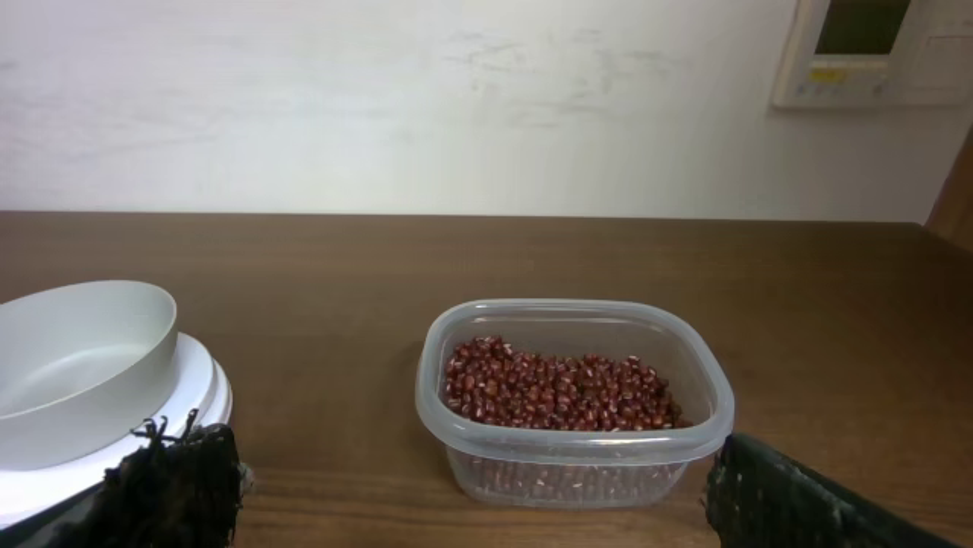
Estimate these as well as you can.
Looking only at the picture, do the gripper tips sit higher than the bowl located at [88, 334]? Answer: no
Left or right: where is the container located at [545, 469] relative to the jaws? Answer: right
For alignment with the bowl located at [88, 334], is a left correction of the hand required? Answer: yes
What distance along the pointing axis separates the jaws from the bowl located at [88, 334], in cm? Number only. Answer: 19
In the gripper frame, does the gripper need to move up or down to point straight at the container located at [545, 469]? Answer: down
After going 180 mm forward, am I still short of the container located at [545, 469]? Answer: no
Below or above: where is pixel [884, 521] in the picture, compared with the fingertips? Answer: below
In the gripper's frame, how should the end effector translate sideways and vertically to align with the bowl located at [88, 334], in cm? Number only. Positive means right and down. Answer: -25, 9
